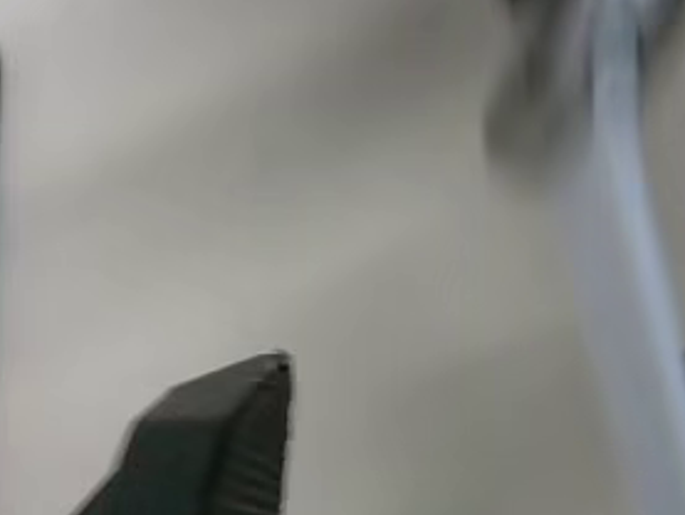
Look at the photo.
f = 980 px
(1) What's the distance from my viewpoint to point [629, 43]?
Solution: ~0.086m
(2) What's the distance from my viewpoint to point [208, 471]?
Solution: ~0.070m
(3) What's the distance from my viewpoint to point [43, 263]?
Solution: ~0.202m
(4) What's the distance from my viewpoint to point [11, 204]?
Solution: ~0.210m
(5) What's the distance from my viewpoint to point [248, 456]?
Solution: ~0.078m
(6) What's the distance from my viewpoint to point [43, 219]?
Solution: ~0.205m
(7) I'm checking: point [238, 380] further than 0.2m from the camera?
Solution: Nope
